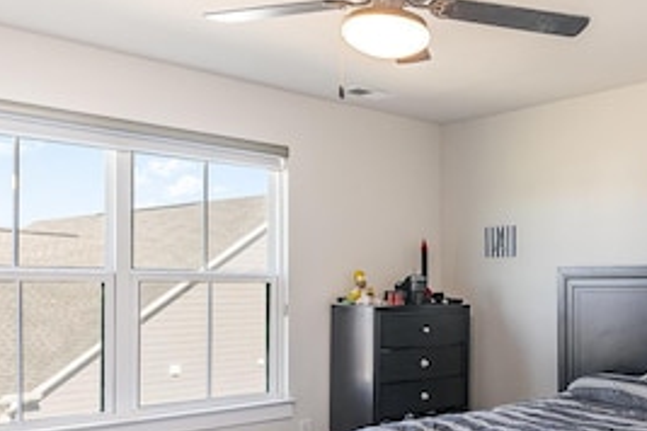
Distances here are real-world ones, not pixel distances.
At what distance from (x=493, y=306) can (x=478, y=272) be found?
278 mm

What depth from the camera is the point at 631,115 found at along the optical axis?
14.0 feet

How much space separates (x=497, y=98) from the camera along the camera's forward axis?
15.5 ft

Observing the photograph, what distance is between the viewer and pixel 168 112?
14.5ft

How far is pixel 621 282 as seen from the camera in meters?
4.13

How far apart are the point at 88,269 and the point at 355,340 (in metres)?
1.55

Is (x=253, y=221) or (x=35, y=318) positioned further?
(x=253, y=221)

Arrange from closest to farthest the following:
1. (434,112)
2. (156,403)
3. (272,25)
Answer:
(272,25)
(156,403)
(434,112)

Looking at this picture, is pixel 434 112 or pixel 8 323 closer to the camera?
pixel 8 323

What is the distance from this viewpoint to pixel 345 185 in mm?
5055

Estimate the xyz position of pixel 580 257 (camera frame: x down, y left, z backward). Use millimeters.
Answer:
(267, -1641, -4496)

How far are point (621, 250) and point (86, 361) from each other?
308 centimetres

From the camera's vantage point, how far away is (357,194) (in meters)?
5.11

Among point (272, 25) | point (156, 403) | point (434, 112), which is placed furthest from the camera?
point (434, 112)

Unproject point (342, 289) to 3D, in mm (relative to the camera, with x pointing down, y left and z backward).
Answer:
(501, -151, -4988)

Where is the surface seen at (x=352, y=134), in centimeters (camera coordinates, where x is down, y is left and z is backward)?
(-54, -23, -513)

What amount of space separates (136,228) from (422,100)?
1.92 m

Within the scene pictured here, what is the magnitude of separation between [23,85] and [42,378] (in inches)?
56.8

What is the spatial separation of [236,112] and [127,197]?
817 millimetres

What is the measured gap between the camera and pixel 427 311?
4.72 m

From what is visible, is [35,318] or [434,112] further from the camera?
[434,112]

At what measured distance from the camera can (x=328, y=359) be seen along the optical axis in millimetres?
4875

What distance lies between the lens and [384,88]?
182 inches
